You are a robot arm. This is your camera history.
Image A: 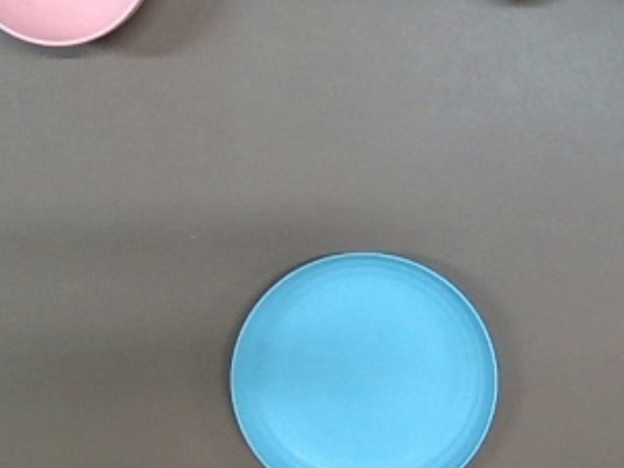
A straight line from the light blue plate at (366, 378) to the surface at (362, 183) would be 15.0cm long.
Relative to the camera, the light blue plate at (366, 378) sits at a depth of 61.6cm.
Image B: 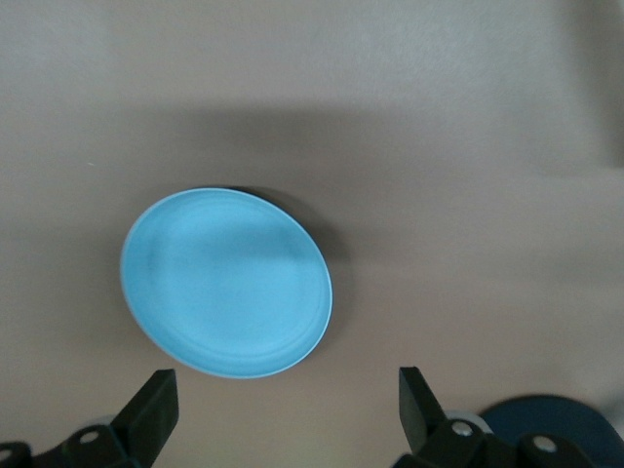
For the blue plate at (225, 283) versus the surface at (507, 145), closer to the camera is the surface at (507, 145).
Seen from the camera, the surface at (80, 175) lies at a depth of 35.2cm.
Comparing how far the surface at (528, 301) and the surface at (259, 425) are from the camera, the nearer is the surface at (528, 301).
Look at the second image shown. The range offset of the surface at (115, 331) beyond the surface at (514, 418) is 5.5cm.
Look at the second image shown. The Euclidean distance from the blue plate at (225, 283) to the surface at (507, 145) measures 27.9cm.
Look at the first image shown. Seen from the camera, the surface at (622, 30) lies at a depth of 56.3cm.
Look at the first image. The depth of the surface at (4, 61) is 61.9cm.
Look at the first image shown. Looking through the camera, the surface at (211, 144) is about 60.9cm away.
